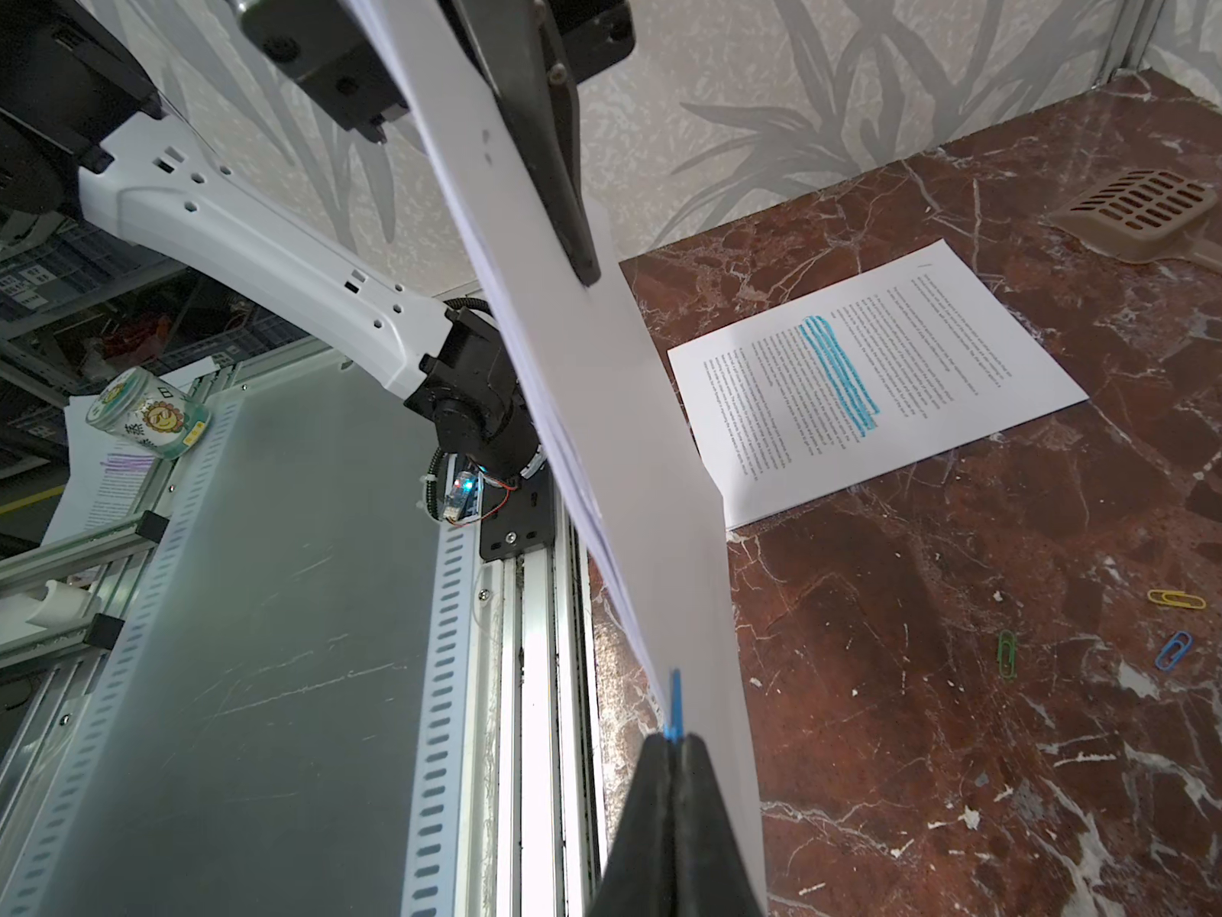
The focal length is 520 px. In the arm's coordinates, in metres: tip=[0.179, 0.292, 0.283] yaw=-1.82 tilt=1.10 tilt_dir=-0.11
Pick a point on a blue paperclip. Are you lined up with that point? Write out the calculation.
Blue paperclip: pixel (675, 702)
Where the gripper would land if it went straight down: (785, 825)
Offset right in the image ≈ 0.000 m
Offset up in the image ≈ 0.009 m
Image right, in the arm's axes = (cos(yaw), sin(yaw)) = (cos(-1.82), sin(-1.82)) = (-0.247, -0.969)
Image up, in the arm's axes = (-sin(yaw), cos(yaw)) = (0.969, -0.247)
Move = offset right · image right + offset up · image up = 0.000 · (-0.247, -0.969) + 0.009 · (0.969, -0.247) = (0.009, -0.002) m
New position = tip + move = (0.179, 0.292) + (0.009, -0.002) = (0.188, 0.290) m
Length of the move = √(0.009² + (-0.002)²) = 0.009 m
Lined up (within 0.02 m)? 0.009 < 0.02, so yes
